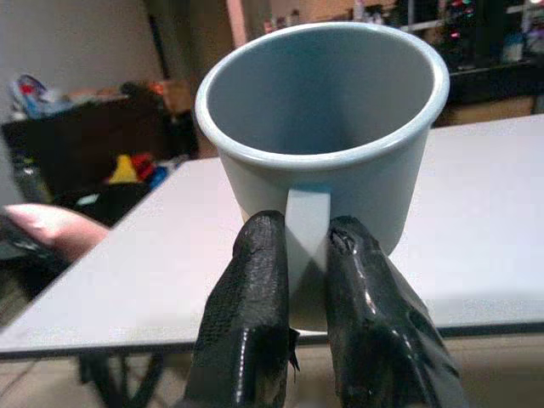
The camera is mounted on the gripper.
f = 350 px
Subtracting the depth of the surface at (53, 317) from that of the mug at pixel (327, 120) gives -268 millimeters.
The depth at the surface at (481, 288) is 338 millimeters.
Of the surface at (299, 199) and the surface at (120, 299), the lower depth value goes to the surface at (299, 199).
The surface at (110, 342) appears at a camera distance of 367 millimeters.
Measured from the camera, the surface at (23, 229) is 826 millimeters away.
